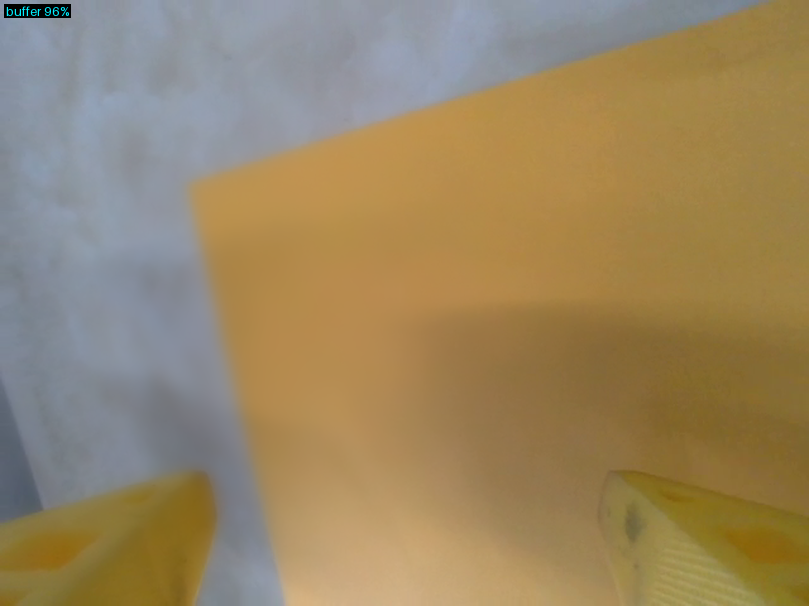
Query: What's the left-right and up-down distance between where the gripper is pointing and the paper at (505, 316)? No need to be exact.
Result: 22 millimeters to the right and 23 millimeters up
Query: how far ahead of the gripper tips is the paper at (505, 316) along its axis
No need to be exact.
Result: 29 millimeters
